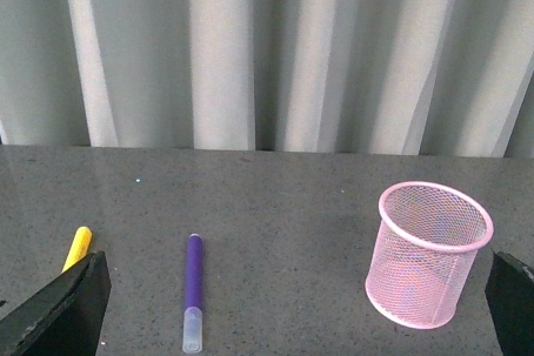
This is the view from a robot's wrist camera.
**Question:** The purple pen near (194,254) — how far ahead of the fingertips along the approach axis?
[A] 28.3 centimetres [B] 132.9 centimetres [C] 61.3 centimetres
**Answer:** A

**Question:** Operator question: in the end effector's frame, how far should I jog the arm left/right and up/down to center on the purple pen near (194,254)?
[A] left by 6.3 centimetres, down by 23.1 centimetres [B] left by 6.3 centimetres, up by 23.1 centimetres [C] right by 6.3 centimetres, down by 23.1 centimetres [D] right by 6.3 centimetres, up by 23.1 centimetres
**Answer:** A

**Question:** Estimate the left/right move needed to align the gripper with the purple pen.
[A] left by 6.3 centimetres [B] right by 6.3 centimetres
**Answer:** A

